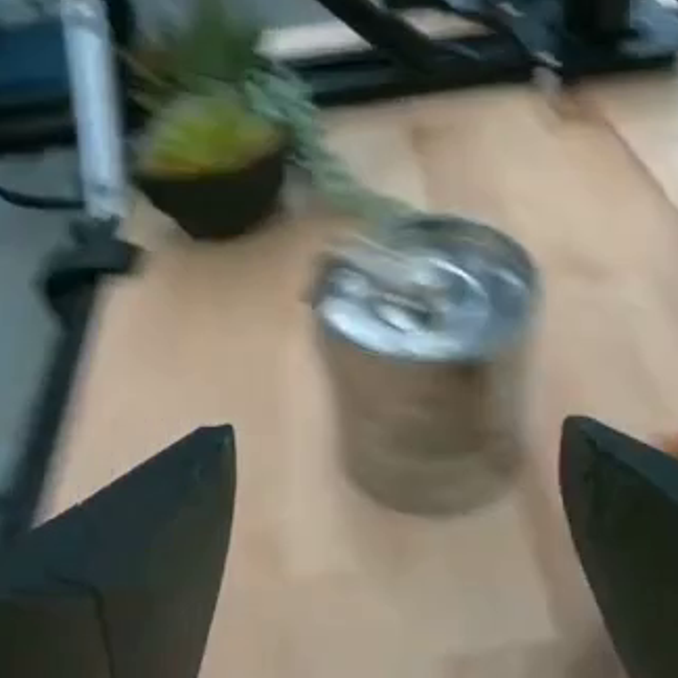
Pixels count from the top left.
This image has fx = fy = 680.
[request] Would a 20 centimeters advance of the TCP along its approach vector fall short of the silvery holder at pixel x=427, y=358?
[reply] No
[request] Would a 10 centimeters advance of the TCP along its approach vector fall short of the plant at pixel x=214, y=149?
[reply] Yes
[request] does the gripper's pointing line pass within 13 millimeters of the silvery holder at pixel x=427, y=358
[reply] No
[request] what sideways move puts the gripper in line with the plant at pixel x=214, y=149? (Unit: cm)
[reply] 7.8 centimeters left
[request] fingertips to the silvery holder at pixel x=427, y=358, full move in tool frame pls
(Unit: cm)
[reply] 1.6 centimeters right; 2.6 centimeters down; 9.7 centimeters forward
